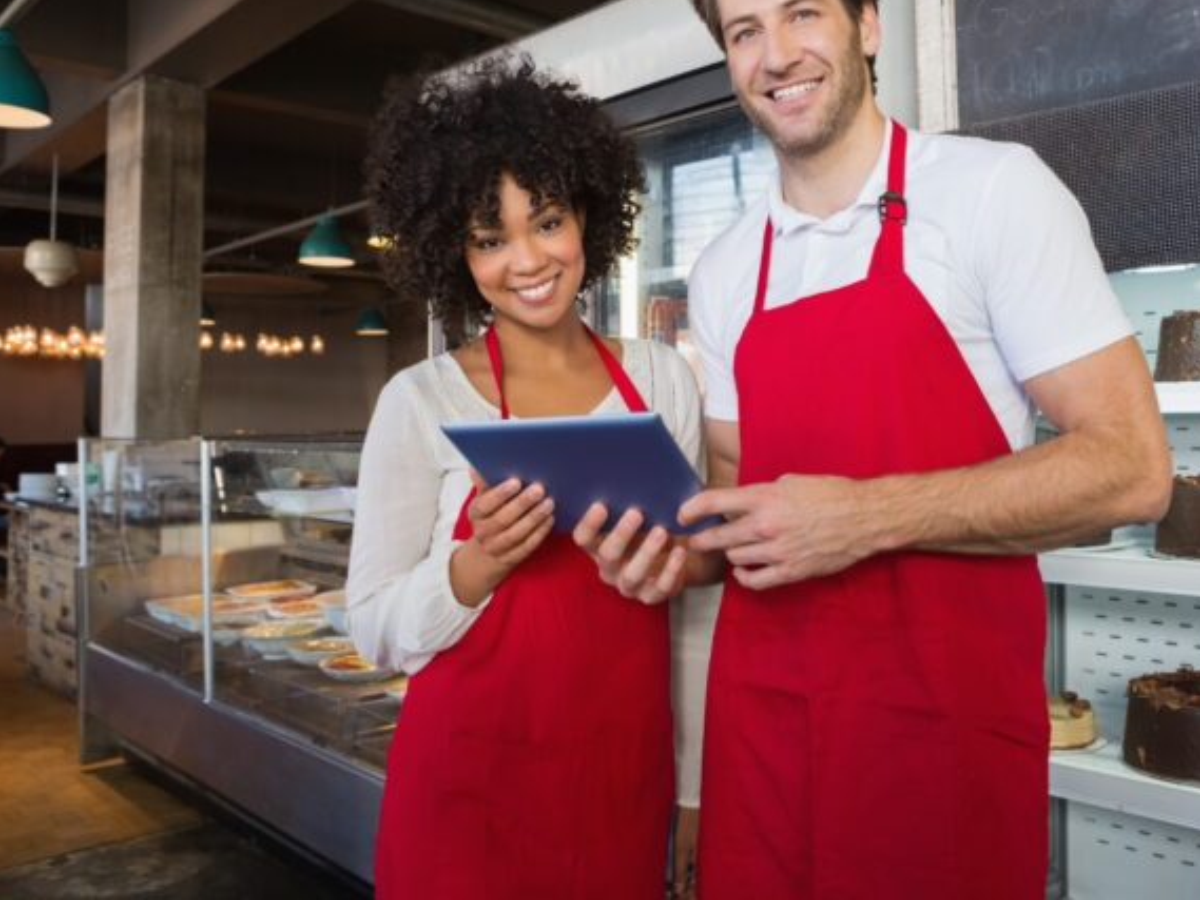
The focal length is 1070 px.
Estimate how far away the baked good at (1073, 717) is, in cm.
223.8
